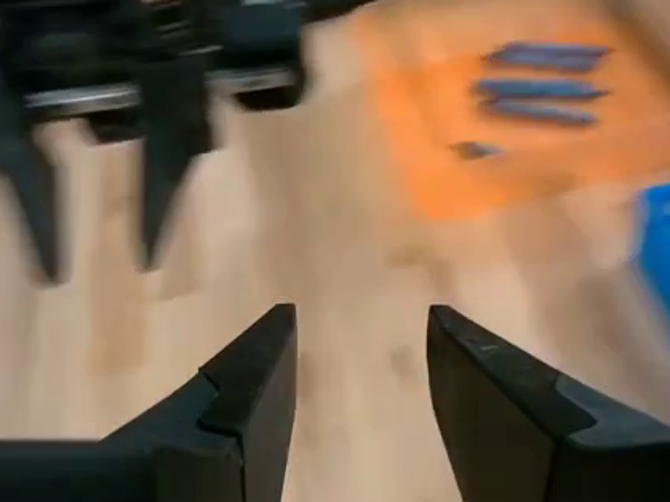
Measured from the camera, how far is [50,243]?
0.187 meters

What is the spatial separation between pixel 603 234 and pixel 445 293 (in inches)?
4.76

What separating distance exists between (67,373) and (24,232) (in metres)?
0.209

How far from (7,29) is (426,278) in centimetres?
27.6

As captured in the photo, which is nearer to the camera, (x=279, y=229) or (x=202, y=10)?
(x=279, y=229)

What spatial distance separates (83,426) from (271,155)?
0.813 feet

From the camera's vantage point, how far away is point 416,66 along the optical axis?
0.480 meters

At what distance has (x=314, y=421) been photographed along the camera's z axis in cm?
32.4

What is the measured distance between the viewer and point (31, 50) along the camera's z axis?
19.8 centimetres

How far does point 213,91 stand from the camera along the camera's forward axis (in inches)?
8.50

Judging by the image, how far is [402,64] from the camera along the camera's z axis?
0.484m

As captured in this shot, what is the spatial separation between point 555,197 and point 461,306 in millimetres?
116

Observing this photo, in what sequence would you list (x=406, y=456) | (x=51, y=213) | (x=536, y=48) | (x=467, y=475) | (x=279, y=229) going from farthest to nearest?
(x=536, y=48)
(x=279, y=229)
(x=406, y=456)
(x=51, y=213)
(x=467, y=475)

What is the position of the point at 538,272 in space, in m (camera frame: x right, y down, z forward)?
(0.139, 0.015, 0.360)

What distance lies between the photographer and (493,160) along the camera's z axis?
34.1 centimetres

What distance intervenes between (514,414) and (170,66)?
177mm

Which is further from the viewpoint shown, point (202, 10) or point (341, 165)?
point (202, 10)

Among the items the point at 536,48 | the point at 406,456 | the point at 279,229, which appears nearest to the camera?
the point at 406,456

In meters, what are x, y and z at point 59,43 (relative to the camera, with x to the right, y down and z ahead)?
(-0.107, -0.081, 0.199)

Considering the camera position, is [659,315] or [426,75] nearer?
[659,315]

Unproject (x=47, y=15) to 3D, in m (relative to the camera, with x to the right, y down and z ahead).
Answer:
(-0.111, -0.091, 0.197)

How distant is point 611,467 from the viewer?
5.3 centimetres

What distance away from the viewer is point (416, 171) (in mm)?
417
